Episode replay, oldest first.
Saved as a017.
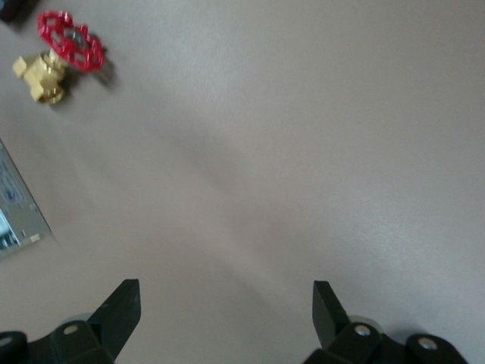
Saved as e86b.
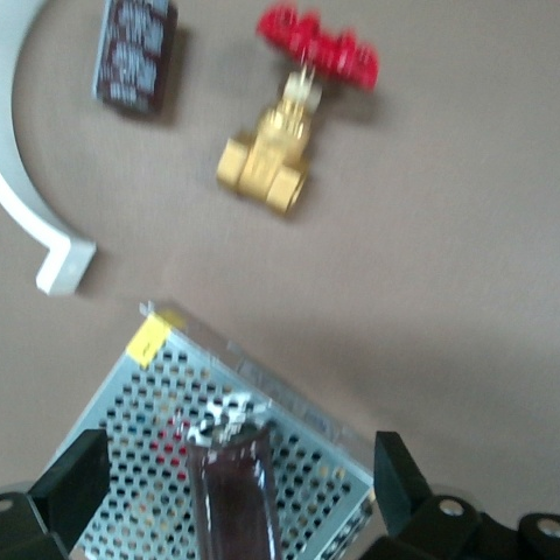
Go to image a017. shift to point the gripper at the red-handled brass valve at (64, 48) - left: 0.128 m and up: 0.161 m
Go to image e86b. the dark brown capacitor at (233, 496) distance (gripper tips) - 0.014 m
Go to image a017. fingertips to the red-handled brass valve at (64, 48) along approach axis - 0.073 m
